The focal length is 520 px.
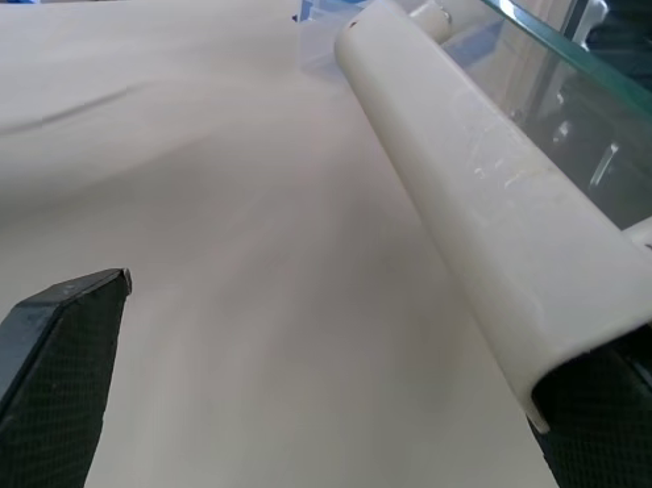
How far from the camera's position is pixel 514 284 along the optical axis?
81 mm

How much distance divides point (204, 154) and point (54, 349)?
277mm

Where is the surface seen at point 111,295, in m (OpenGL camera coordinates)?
(-0.037, -0.009, -0.088)

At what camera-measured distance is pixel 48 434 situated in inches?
2.51

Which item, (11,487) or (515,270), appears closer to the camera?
(11,487)

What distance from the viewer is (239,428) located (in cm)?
18.8

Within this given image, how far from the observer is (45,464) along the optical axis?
6.3cm

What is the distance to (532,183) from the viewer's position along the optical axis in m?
0.090

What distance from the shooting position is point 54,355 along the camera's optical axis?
0.066m

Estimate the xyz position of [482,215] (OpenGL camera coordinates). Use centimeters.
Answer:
(2.7, 0.5, -9.2)

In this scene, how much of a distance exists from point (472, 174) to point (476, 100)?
0.021m

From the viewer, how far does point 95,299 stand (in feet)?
0.267

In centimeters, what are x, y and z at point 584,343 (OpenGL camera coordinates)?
(3.4, -1.3, -7.1)

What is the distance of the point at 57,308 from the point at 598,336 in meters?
0.074

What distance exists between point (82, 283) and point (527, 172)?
0.078 m

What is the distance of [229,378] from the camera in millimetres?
205

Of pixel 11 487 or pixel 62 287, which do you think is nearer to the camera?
pixel 11 487

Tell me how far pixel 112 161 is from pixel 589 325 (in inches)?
12.09

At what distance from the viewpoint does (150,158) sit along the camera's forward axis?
1.064 feet

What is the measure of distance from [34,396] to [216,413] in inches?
5.44

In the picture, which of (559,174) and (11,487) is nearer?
(11,487)
